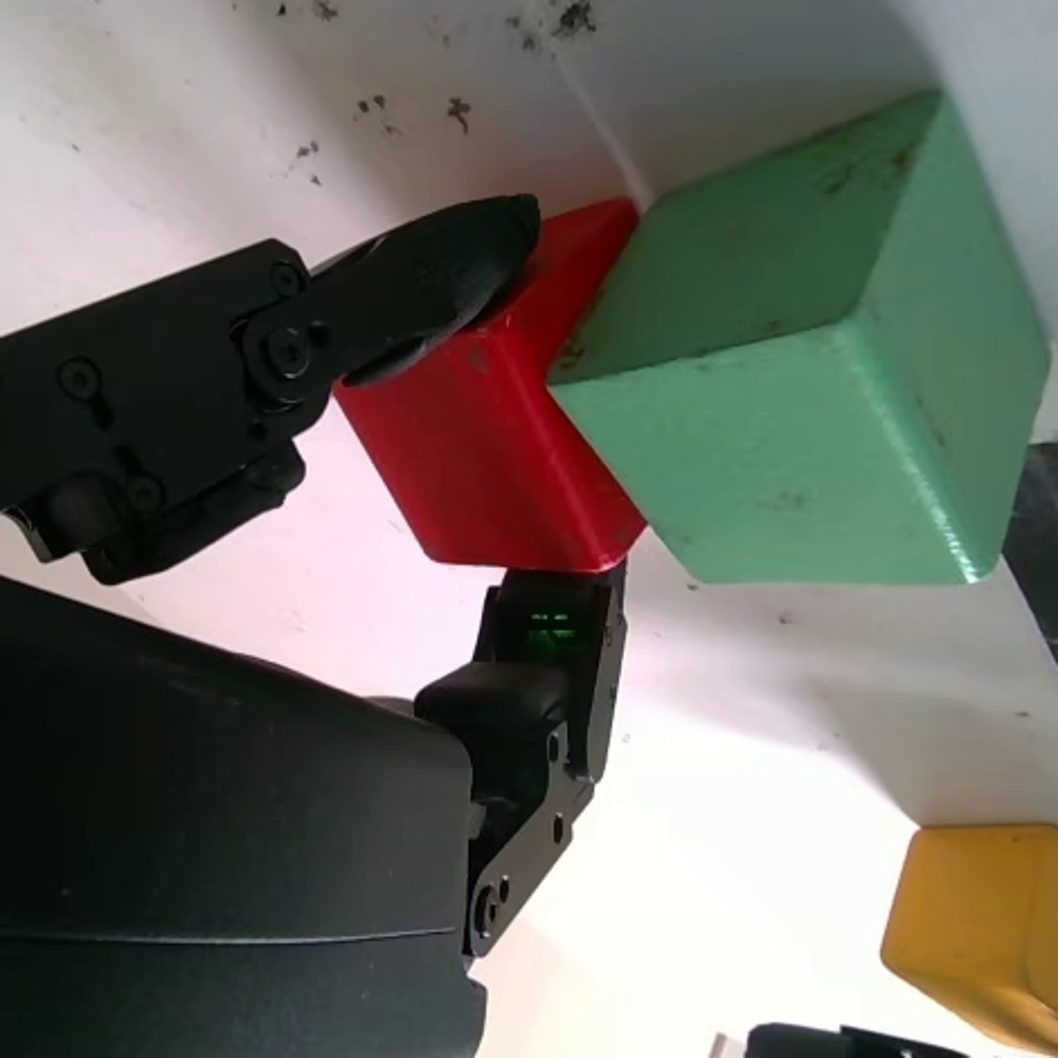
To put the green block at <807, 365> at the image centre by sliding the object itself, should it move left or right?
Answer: left
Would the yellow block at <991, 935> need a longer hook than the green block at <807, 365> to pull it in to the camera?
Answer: yes
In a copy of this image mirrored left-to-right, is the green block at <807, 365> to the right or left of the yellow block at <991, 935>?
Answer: right
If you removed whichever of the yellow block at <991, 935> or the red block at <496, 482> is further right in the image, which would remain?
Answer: the red block
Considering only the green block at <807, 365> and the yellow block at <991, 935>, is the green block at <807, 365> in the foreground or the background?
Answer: the foreground
